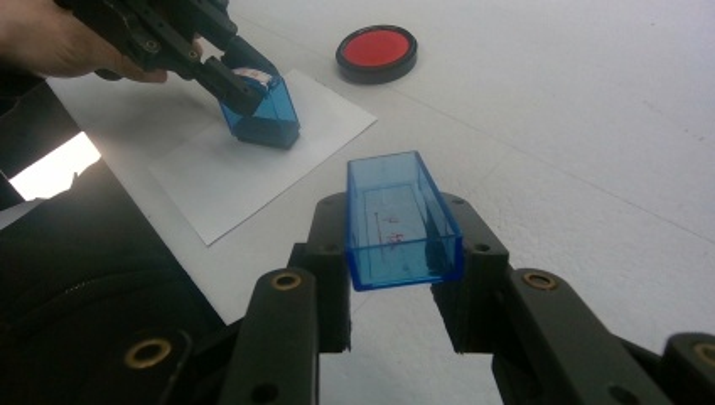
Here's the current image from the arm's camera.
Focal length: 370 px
1. The spot at (162, 259) vs the spot at (204, 124), which is nearer the lens?
The spot at (162, 259).
2. Which is at a greater distance from the camera, the spot at (172, 107) or the spot at (182, 267)?
The spot at (172, 107).
3. So how far away from us is the spot at (376, 316) in this picture? Report lengths in cm.
18.8 cm.
